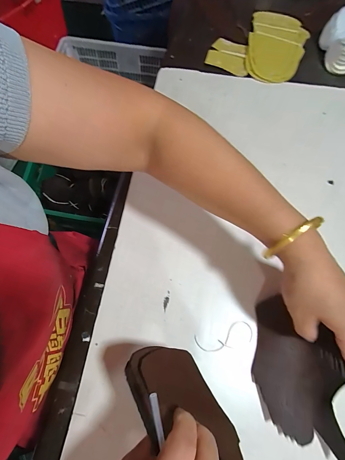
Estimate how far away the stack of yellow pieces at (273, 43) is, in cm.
45.5
